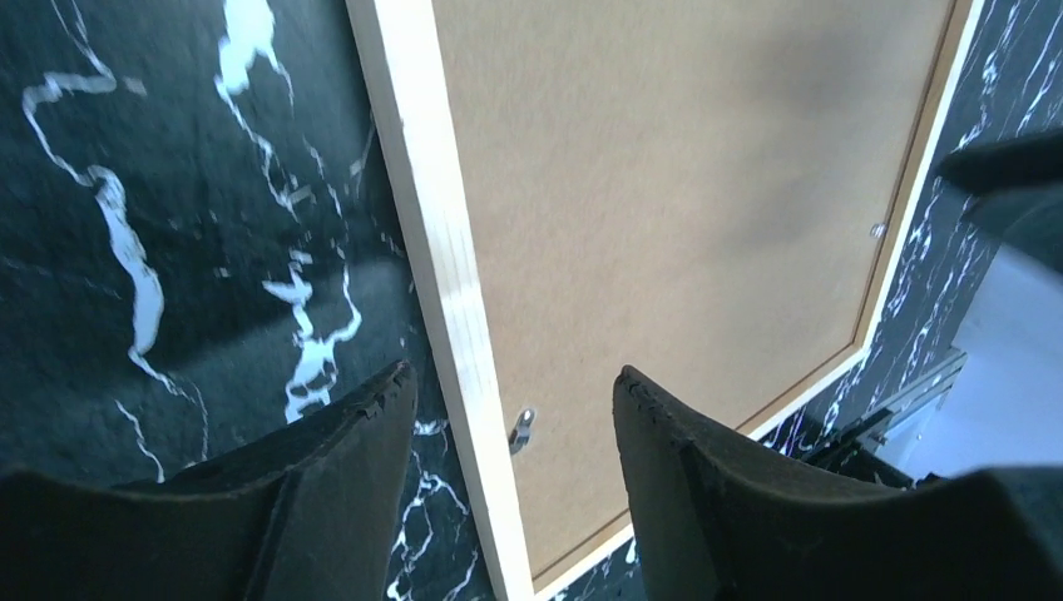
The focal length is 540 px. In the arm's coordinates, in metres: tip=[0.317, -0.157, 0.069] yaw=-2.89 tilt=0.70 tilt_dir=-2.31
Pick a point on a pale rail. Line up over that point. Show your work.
Pale rail: pixel (439, 251)
Where the gripper would land: (451, 317)
Offset right in the image ≈ -0.003 m
Offset up in the image ≈ 0.025 m
Image right, in the arm's axes = (cos(yaw), sin(yaw)) = (cos(-2.89), sin(-2.89)) = (-0.969, -0.249)
Image up, in the arm's axes = (-sin(yaw), cos(yaw)) = (0.249, -0.969)
Move = offset right × image right + offset up × image up = -0.003 × (-0.969, -0.249) + 0.025 × (0.249, -0.969) = (0.009, -0.023) m
New position = tip + move = (0.317, -0.157) + (0.009, -0.023) = (0.326, -0.180) m
Length of the move = √(0.009² + (-0.023)²) = 0.025 m
Lined up to begin with (within 0.02 m)? 0.025 ≥ 0.02, so no
